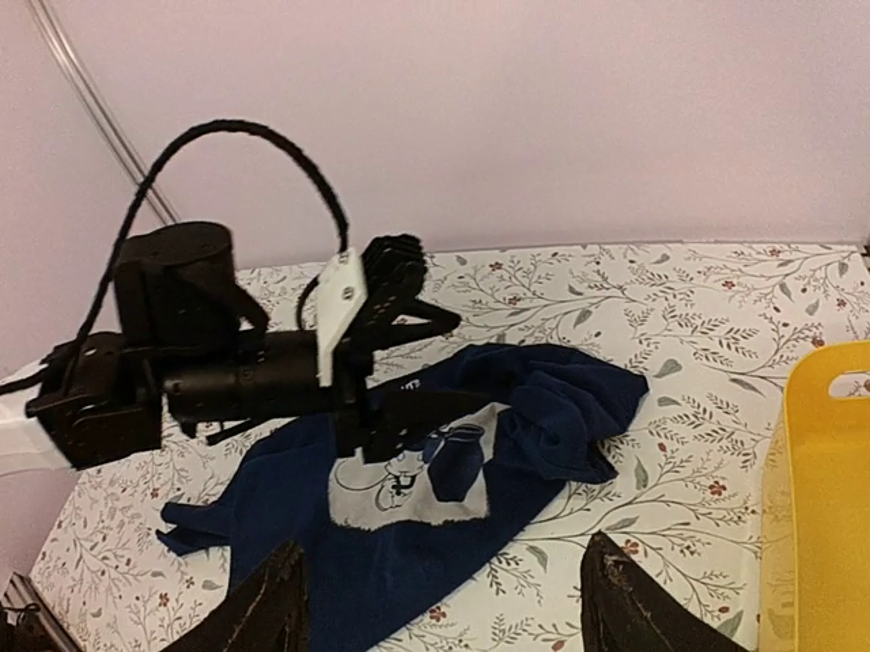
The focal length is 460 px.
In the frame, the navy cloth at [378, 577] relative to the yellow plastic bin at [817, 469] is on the left.
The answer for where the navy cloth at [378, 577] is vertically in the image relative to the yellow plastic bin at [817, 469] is down.
